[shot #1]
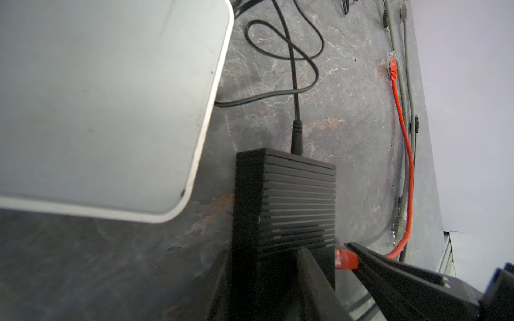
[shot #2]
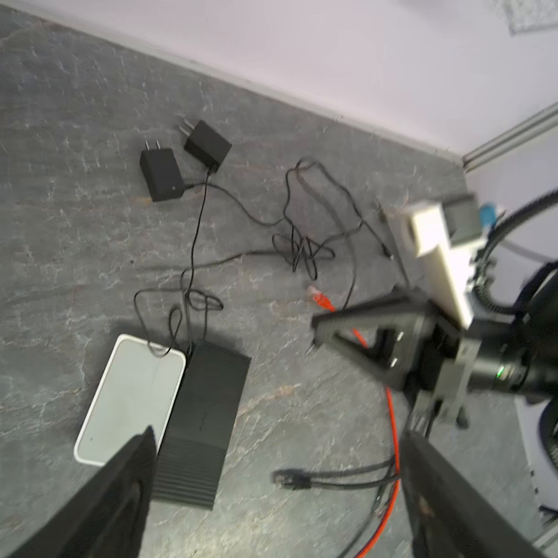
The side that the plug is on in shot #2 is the left.
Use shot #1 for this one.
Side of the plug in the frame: right.
